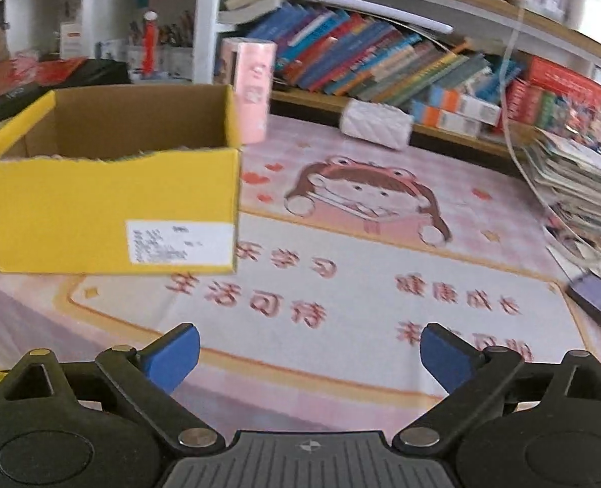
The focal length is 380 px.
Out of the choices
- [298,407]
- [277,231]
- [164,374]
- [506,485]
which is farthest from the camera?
[277,231]

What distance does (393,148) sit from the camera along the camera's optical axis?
2.129 ft

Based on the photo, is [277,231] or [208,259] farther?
[277,231]

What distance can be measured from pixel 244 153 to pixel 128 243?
29.8cm

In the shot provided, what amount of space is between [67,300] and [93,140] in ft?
0.79

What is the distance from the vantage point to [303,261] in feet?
1.17

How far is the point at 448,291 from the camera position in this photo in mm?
348

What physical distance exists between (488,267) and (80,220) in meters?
0.41

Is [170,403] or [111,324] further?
[111,324]

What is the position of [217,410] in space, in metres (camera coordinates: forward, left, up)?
(0.223, 0.054, -0.107)

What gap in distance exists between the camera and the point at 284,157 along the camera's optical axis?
1.792 ft

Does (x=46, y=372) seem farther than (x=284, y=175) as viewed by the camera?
No

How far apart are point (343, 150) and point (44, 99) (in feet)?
1.49

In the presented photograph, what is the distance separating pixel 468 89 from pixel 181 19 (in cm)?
73.3

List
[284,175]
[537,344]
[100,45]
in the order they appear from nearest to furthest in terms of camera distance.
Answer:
[537,344]
[284,175]
[100,45]

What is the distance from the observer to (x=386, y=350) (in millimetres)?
281

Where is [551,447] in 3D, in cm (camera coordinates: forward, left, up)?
(4.6, -4.2, -3.5)

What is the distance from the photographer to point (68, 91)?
0.37 m

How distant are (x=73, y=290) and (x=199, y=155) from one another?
16.1 centimetres

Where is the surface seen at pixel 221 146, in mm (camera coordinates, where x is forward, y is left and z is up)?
(458, 100, 123)

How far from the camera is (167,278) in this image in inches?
12.17

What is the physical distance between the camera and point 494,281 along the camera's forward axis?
370 mm

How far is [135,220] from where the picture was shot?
27.2 cm
